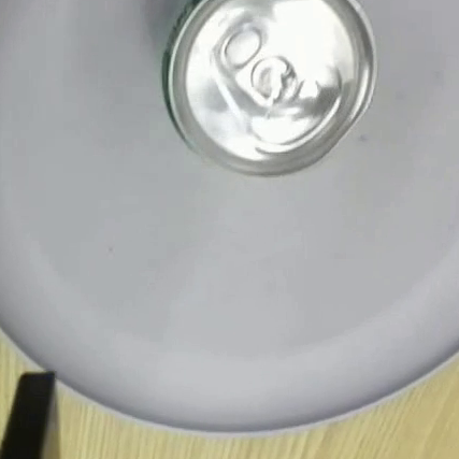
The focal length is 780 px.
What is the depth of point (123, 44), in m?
0.302
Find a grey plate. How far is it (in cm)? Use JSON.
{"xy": [237, 301], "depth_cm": 35.5}
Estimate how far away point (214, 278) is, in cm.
35.0
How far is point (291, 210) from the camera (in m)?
0.336
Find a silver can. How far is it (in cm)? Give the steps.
Pixel: (270, 48)
Edge pixels: (185, 11), (353, 123)
Size in pixels = sqrt((353 - 185)**2 + (123 - 11)**2) = 202 px
Physical size ~ 5.4 cm
Depth = focal length * physical size / size in pixels = 780 * 5.4 / 202 = 20.9 cm
